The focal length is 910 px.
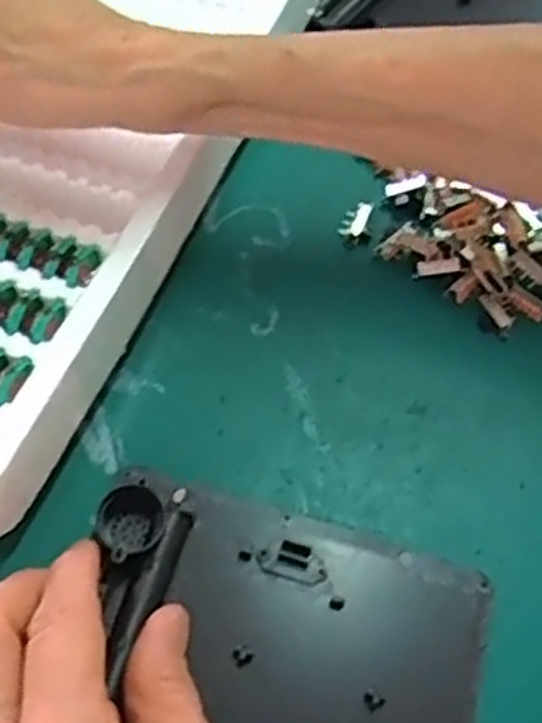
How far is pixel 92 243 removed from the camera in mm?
331

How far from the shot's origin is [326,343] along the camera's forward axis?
0.35 metres

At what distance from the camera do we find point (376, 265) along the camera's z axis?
0.37m

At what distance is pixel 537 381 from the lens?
34.6cm

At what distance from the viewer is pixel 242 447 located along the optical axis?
330mm

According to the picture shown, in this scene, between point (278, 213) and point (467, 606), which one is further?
point (278, 213)

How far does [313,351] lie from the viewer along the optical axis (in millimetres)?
353

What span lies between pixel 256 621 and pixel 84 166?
181 mm

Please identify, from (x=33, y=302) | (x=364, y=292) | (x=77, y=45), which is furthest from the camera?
(x=364, y=292)

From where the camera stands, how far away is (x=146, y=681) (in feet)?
0.89

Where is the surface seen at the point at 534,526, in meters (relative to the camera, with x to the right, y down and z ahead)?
(0.092, 0.057, 0.320)

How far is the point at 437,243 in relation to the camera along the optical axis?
36.5 cm

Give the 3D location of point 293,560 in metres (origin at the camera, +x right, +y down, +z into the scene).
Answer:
(0.008, 0.066, 0.311)

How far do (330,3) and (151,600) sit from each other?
0.28 meters

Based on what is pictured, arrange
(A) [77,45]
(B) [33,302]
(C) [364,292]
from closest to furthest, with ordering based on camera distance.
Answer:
(A) [77,45] → (B) [33,302] → (C) [364,292]

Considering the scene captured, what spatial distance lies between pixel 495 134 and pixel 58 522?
0.645ft

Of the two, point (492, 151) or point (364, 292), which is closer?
point (492, 151)

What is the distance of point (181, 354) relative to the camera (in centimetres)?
34.9

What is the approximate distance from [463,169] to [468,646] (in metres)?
0.16

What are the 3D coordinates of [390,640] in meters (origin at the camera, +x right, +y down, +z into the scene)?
(0.038, 0.088, 0.299)

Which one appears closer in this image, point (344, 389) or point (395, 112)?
point (395, 112)

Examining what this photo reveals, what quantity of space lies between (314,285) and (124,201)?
0.08 metres

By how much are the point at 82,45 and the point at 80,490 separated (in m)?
0.15
